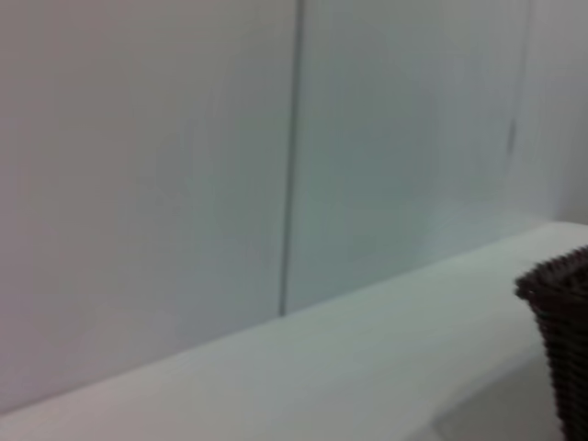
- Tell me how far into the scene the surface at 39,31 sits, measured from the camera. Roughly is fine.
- 0.34 metres
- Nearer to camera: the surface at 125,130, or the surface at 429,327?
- The surface at 125,130
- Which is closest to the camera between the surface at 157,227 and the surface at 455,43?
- The surface at 157,227
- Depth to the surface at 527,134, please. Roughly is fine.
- 0.79 metres
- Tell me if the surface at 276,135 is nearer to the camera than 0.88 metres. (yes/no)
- Yes
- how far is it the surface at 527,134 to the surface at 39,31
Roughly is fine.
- 0.66 metres
